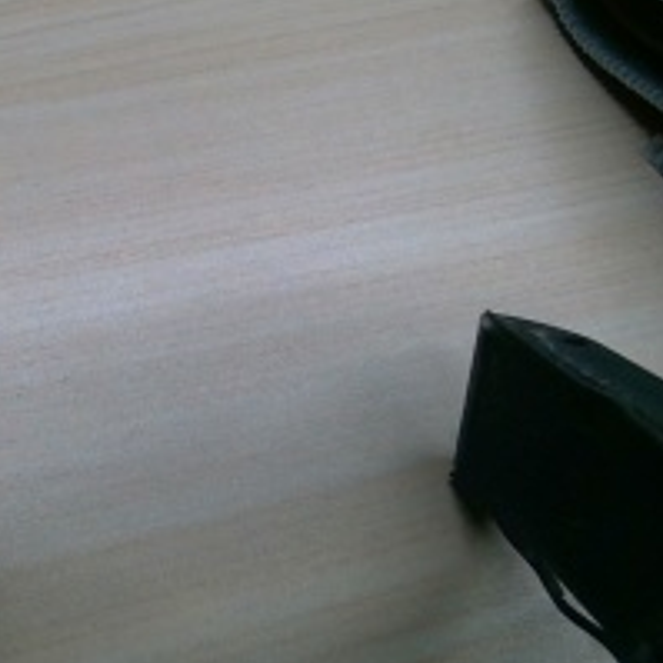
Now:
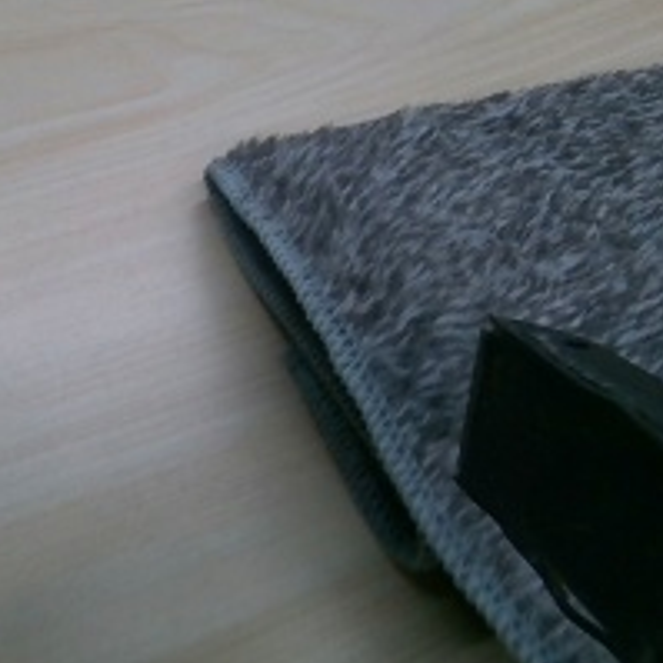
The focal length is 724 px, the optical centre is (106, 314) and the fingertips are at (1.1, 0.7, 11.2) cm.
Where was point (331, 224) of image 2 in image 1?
out of view
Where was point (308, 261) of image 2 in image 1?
out of view
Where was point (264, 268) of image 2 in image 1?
[635, 46]
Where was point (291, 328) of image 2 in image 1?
out of view
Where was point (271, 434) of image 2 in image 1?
[638, 229]
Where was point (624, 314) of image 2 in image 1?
out of view
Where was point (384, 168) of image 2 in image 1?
out of view
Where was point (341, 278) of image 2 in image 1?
out of view
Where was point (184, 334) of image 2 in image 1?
[524, 123]
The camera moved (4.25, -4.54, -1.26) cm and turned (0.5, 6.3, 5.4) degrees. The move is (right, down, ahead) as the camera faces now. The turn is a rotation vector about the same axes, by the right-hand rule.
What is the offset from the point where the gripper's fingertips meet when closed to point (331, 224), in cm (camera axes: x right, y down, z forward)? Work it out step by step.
Match in image 1: out of view, so can't triangulate
Estimated depth ≈ 14.0 cm
Right of the camera = (x - centre x) · depth / focal length = (331 - 106) · 14.0 / 724 = 4.4 cm
Down from the camera = (y - centre y) · depth / focal length = (224 - 314) · 14.0 / 724 = -1.7 cm
Offset = (right, down, depth) - fingertips = (4.4, -1.7, 14.0) - (1.1, 0.7, 11.2) = (3.3, -2.4, 2.8) cm
Between the fingers? no
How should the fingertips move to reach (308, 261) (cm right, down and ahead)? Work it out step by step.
Match in image 1: out of view, so can't triangulate
Estimated depth ≈ 13.5 cm
Right of the camera = (x - centre x) · depth / focal length = (308 - 106) · 13.5 / 724 = 3.8 cm
Down from the camera = (y - centre y) · depth / focal length = (261 - 314) · 13.5 / 724 = -1.0 cm
Offset = (right, down, depth) - fingertips = (3.8, -1.0, 13.5) - (1.1, 0.7, 11.2) = (2.7, -1.7, 2.3) cm
Between the fingers? no
